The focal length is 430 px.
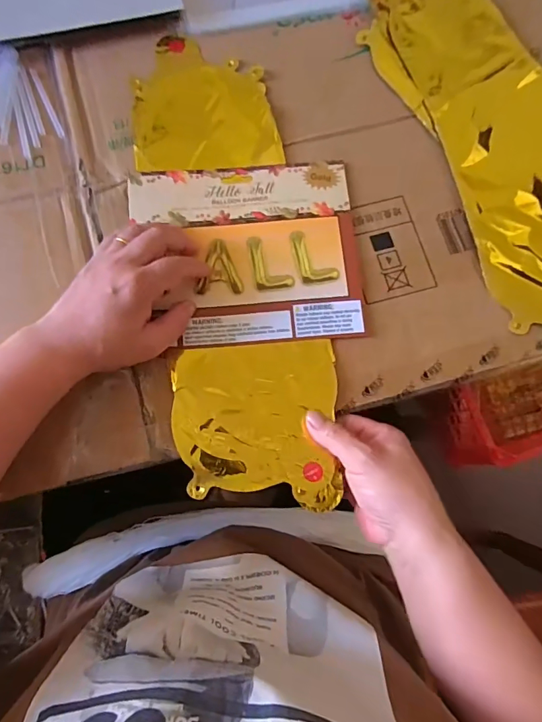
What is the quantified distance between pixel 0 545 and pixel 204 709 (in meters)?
0.787

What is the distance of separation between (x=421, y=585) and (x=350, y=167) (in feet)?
1.135

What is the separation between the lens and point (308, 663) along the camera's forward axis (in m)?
0.286

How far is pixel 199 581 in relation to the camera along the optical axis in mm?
366

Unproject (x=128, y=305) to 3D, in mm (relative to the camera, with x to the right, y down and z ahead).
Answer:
(-101, -39, 299)

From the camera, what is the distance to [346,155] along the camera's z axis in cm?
41.1

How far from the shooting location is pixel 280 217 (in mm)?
387

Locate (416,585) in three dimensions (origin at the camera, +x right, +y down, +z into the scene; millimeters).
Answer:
(96, 151, 296)

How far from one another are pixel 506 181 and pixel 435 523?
0.314 m

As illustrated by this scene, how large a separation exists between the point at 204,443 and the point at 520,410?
60.7cm

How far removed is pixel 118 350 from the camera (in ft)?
0.996

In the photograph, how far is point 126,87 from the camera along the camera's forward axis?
40.6 centimetres

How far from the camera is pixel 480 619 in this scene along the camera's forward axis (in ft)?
0.912

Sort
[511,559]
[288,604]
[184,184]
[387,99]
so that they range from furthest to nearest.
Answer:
[511,559], [387,99], [184,184], [288,604]

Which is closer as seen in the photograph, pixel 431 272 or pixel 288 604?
pixel 288 604

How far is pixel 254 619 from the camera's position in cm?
32.4

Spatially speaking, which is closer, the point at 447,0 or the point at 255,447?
the point at 255,447

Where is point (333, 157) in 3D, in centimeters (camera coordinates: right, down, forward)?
(5.4, -18.4, 40.9)

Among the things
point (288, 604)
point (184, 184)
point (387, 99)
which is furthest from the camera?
point (387, 99)

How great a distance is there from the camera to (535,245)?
1.335 ft

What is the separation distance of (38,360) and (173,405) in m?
0.105

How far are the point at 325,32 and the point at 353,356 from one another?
0.337 m
